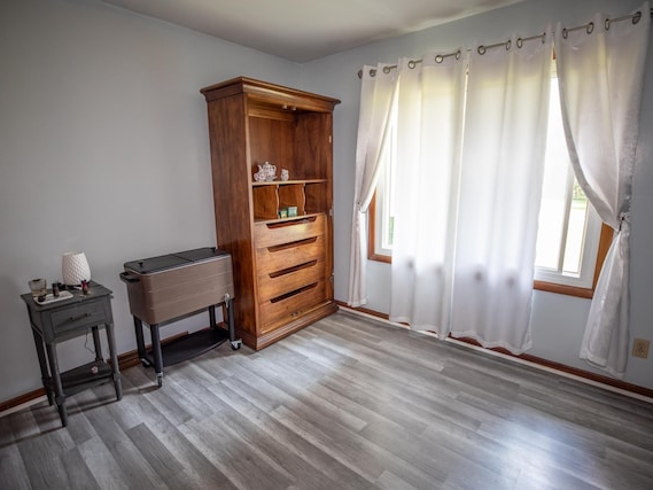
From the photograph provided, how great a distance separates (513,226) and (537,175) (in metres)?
0.35

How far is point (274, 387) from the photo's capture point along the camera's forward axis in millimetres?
2199

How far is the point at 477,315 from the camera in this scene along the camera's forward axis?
2.54 metres

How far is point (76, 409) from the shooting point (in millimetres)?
1995

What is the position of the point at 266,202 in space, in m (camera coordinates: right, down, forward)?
(-0.49, -0.35, 2.81)

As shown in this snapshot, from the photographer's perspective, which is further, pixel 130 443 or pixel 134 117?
pixel 134 117

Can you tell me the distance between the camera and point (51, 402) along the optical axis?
2.04 m

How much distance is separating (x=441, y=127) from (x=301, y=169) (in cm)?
132

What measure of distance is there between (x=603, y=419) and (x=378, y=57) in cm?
287

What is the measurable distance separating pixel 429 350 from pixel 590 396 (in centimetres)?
98

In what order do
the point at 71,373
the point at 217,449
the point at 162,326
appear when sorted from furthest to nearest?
the point at 162,326 > the point at 71,373 > the point at 217,449

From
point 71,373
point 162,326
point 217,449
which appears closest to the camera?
point 217,449

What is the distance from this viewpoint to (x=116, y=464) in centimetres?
162

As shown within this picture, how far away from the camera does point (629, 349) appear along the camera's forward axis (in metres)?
2.08

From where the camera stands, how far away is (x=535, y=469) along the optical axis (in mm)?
1602

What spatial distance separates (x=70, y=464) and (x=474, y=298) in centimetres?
256

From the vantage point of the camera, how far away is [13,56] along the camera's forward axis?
1797 mm

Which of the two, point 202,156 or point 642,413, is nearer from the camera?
point 642,413

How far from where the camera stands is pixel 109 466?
1.61 meters

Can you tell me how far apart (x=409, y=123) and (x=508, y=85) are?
0.69 meters

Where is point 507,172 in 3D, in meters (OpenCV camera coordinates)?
(1.18, -0.47, 2.25)

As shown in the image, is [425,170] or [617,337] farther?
[425,170]

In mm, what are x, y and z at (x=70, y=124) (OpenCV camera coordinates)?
(-1516, -713, 2026)
